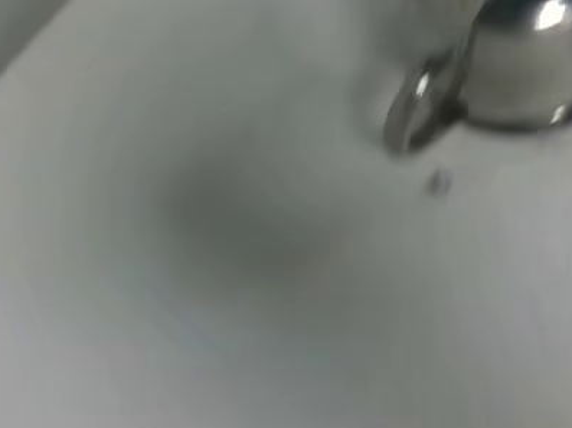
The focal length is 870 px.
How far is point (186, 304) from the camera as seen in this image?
1.329 feet

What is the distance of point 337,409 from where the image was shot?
37.6cm

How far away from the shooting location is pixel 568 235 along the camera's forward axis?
0.369 metres

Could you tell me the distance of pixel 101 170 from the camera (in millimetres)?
431

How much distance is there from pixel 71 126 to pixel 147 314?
107mm

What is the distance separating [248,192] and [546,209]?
131mm

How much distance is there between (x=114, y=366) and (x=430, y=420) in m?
0.147

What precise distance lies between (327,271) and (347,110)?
75mm

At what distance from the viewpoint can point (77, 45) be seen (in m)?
0.449

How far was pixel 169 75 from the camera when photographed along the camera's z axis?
0.432 metres

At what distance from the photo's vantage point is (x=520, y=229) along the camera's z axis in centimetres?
37.4

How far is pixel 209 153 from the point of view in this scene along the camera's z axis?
418 millimetres

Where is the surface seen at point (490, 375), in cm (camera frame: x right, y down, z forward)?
(8.4, 6.6, 36.4)

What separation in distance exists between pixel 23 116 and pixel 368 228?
0.623 feet

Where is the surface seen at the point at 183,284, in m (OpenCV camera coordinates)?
(-0.048, 0.033, 0.408)

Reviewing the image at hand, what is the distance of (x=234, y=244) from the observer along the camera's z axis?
15.97 inches

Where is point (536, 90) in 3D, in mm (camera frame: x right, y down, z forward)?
(98, -49, 356)

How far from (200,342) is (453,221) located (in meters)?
0.125
